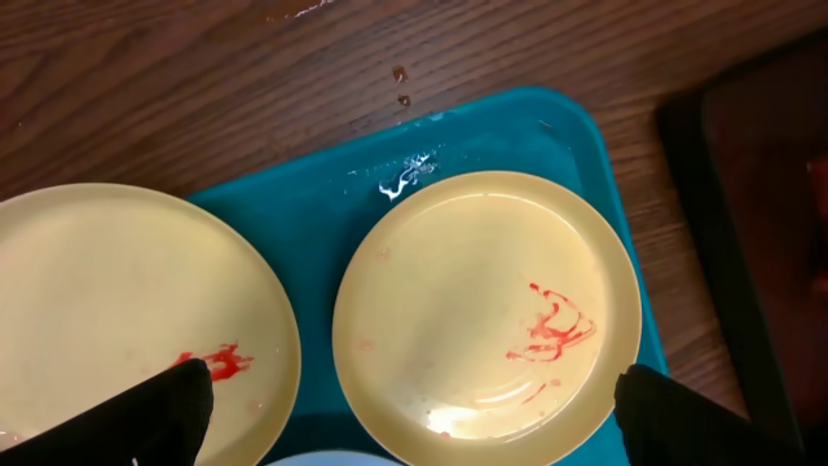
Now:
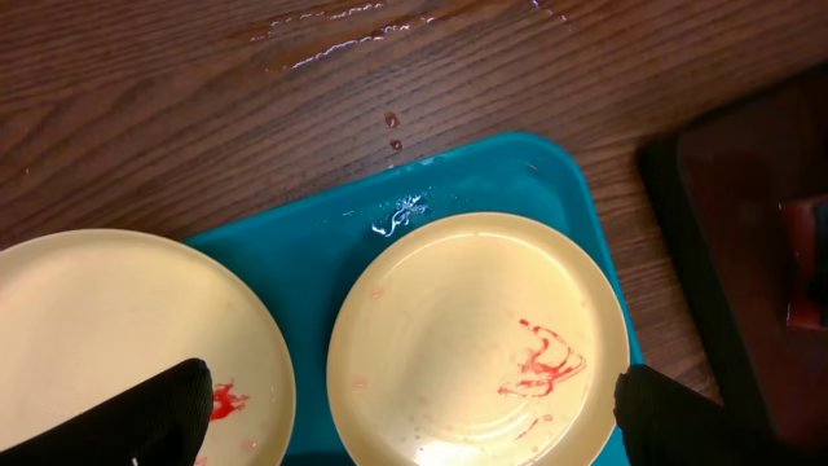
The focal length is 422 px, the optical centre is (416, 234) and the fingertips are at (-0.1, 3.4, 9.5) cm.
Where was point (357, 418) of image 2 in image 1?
[363, 380]
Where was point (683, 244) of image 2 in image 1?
[702, 207]
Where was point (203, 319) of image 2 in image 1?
[207, 279]
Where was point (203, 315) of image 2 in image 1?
[207, 275]
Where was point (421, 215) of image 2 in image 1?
[429, 174]
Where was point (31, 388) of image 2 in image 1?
[34, 350]
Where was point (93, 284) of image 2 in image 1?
[93, 241]
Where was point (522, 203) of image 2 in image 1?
[535, 163]
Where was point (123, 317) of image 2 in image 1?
[125, 277]
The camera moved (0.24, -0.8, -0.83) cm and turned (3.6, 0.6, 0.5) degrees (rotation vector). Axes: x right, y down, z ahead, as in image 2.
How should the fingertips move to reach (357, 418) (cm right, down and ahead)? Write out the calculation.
Match in image 1: (363, 380)
Lens distortion: small
Corrected for the turn = (363, 380) rotated by (-3.6, -0.6, -0.5) degrees = (359, 411)
Parallax in y = 411 - 418 = -7 px, too small to triangulate
Depth: about 25.8 cm
Right of the camera = (x - centre x) * depth / focal length = (357 - 416) * 25.8 / 422 = -3.6 cm
Down from the camera = (y - centre y) * depth / focal length = (418 - 234) * 25.8 / 422 = 11.2 cm
From the fingertips = (right, down, depth) - fingertips = (-3.6, 11.2, 25.8) - (-0.1, 3.4, 9.5) = (-3.5, 7.8, 16.3) cm
Between the fingers? no
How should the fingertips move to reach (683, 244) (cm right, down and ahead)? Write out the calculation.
Match in image 1: (702, 207)
Lens distortion: small
Corrected for the turn = (702, 207) rotated by (-3.6, -0.6, -0.5) degrees = (695, 231)
Parallax in y = 231 - 244 = -13 px
Pixels from centre = 231 - 234 = -3 px
Depth = (focal length * move down - pixels from centre * move ahead) / parallax = (422 * (-0.8) - (-3) * (-0.83)) / (-13) = (-337.6 - 2.49) / (-13) = -340.09 / (-13) = 26.2 cm
Right of the camera: about 16.8 cm
Down from the camera: about 0.6 cm
From the fingertips = (right, down, depth) - fingertips = (16.8, 0.6, 26.2) - (-0.1, 3.4, 9.5) = (16.9, -2.8, 16.7) cm
Between the fingers? no
